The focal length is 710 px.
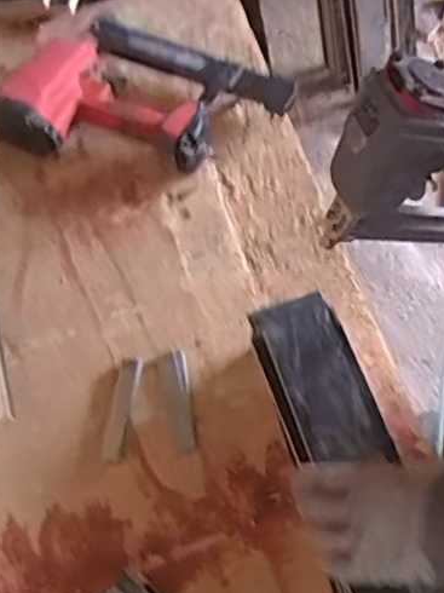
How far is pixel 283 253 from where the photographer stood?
2.857ft

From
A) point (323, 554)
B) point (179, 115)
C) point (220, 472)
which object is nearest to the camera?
point (323, 554)

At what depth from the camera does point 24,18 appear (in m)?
1.104

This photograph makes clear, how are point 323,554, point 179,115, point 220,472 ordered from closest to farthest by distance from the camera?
point 323,554 < point 220,472 < point 179,115

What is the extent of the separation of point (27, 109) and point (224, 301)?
350 mm

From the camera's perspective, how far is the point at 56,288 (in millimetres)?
893

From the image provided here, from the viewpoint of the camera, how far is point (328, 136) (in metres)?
1.834

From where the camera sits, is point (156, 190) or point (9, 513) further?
point (156, 190)

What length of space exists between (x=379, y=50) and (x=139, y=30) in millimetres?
1101

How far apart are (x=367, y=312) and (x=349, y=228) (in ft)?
0.949

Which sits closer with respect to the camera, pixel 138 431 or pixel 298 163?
pixel 138 431

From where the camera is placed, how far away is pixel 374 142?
475mm

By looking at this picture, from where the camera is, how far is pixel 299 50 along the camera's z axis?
6.966ft

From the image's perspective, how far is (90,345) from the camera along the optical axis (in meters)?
0.837

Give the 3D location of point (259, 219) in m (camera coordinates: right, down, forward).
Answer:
(0.050, -0.095, 0.896)

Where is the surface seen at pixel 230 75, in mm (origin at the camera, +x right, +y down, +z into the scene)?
(17, -296, 982)

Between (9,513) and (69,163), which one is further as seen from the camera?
(69,163)

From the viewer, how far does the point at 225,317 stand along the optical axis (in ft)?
2.758

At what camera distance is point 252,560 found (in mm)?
697

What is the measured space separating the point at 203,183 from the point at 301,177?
0.126m

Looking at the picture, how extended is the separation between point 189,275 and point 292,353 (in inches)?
11.67

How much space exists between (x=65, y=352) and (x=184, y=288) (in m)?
0.151

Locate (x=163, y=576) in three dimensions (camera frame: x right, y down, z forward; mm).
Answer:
(-54, 274, 701)
